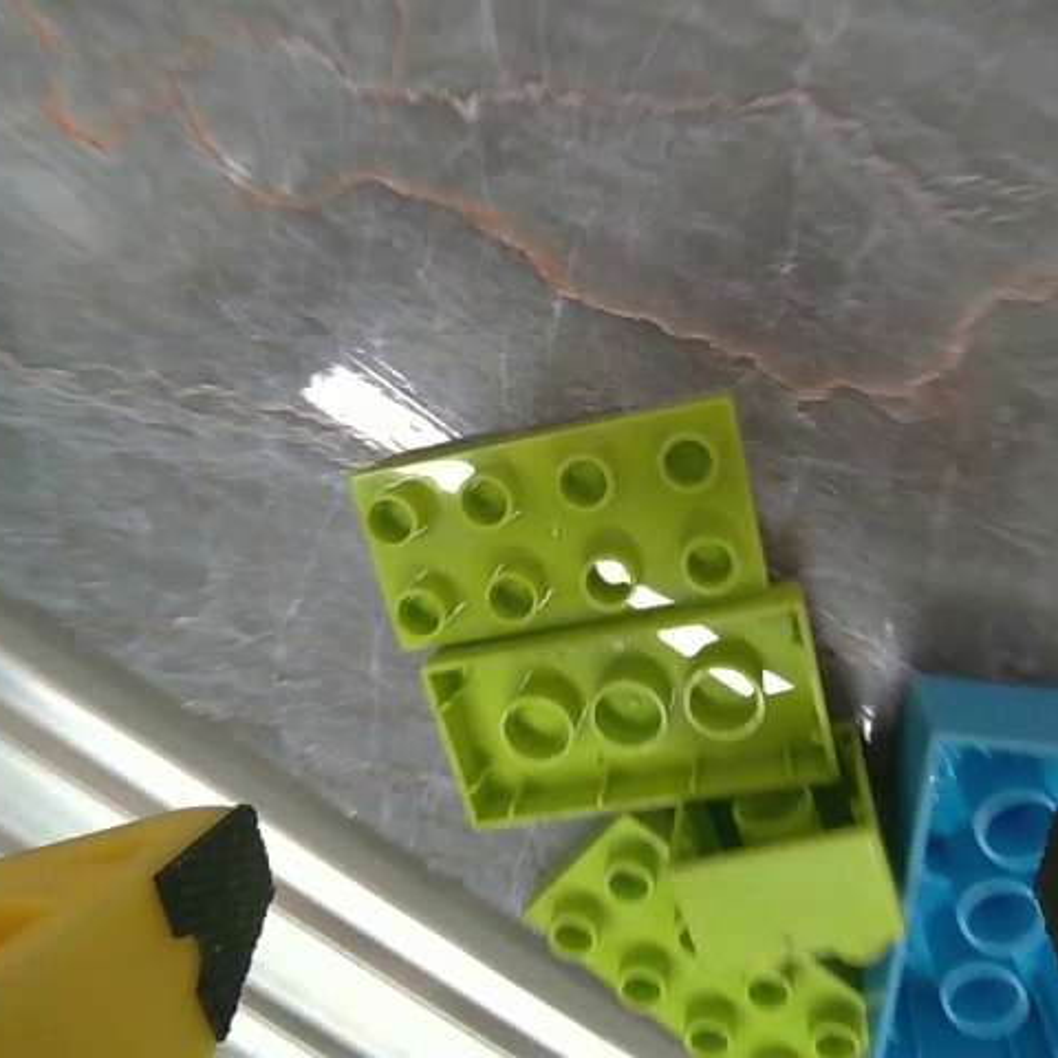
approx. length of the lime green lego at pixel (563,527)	0.062 metres
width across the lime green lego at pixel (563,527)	0.032 metres
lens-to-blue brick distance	0.129 metres
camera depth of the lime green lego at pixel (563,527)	0.136 metres
